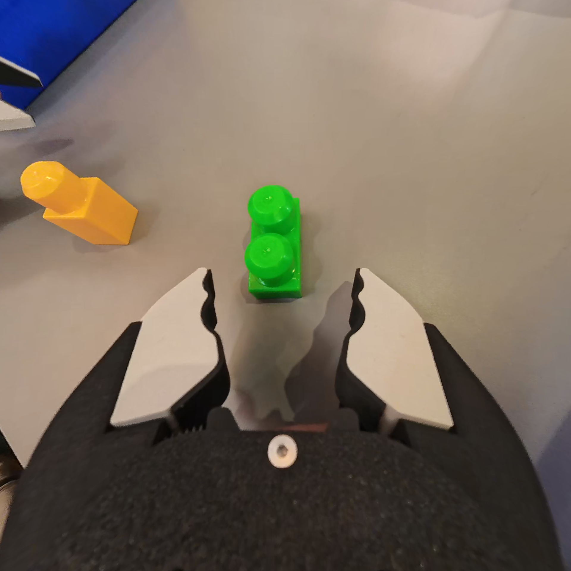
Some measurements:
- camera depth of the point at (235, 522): 4.0 cm
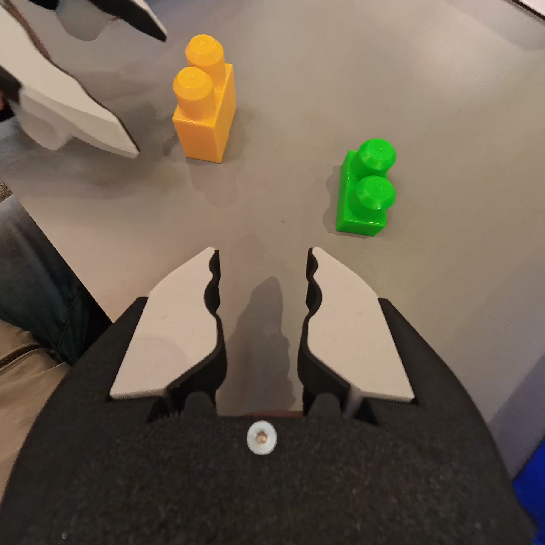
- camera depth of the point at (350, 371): 6.7 cm
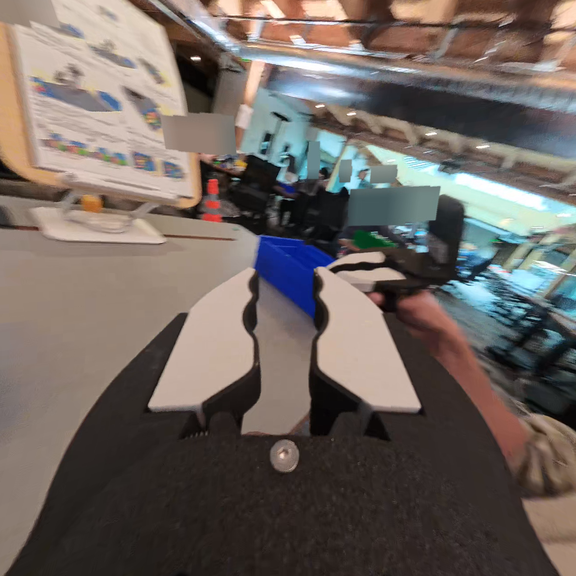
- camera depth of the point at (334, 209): 320.0 cm
